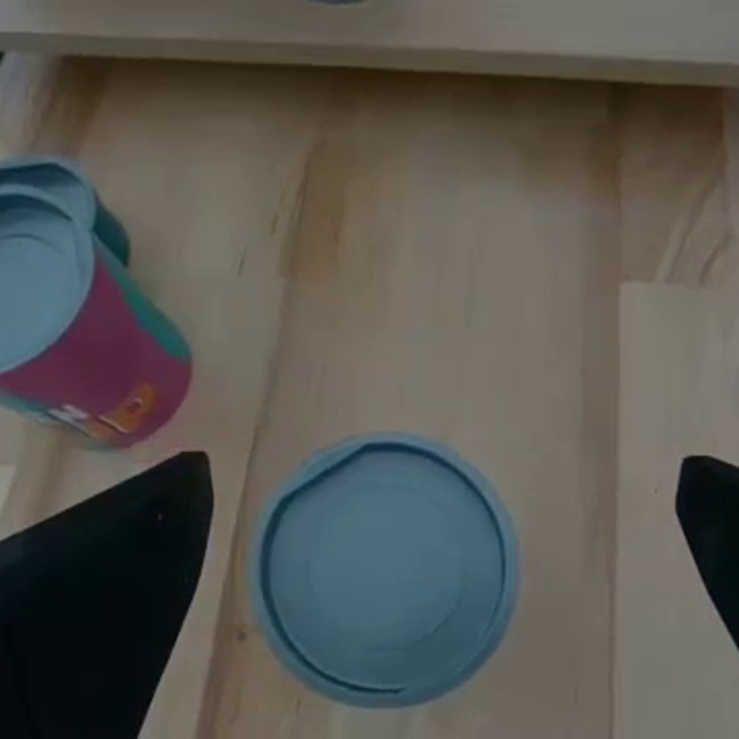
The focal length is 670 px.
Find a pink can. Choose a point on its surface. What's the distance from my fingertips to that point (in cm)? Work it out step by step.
Where the fingertips would meet: at (460, 492), depth: about 11.0 cm
Pink can: at (48, 308), depth: about 19.6 cm
Ahead = object depth - fingertip depth = 19.6 - 11.0 = 8.6 cm
Right of the fingertips: about -11.4 cm
Down from the fingertips: about -3.9 cm
Total distance = sqrt(ahead^2 + right^2 + down^2) = sqrt(8.6^2 + (-11.4)^2 + (-3.9)^2) = 14.8 cm
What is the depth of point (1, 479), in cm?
25.8
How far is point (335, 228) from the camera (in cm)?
28.9
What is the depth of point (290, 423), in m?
0.260
